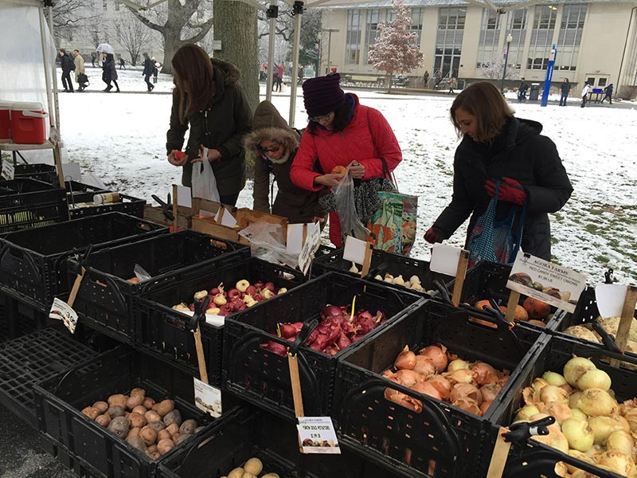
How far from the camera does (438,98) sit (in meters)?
26.9

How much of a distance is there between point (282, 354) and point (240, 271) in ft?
3.29

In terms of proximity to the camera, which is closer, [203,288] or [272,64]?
[203,288]

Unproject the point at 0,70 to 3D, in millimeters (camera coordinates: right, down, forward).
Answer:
(-3463, -1833, 5562)

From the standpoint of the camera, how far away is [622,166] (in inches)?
406

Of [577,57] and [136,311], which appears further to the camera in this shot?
[577,57]

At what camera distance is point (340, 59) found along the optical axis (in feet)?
151

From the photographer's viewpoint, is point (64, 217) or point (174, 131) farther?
point (174, 131)

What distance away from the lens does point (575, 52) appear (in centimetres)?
3850

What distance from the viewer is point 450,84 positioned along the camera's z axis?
116 ft

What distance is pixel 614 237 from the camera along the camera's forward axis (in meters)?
5.91

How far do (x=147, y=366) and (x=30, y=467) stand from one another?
0.63 m

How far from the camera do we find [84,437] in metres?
1.87

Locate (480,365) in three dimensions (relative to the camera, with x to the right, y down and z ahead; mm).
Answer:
(589, 459, 1858)

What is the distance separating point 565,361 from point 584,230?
16.5 feet

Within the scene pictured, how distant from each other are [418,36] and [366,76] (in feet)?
17.2

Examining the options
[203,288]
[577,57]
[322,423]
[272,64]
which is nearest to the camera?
[322,423]

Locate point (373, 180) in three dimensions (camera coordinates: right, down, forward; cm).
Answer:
(33, -36, 313)

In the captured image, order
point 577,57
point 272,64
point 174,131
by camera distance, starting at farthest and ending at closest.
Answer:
point 577,57
point 272,64
point 174,131

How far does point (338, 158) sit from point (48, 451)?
208 cm

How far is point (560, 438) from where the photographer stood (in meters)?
1.39

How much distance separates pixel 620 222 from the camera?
654cm

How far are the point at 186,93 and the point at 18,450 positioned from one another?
2.46 metres
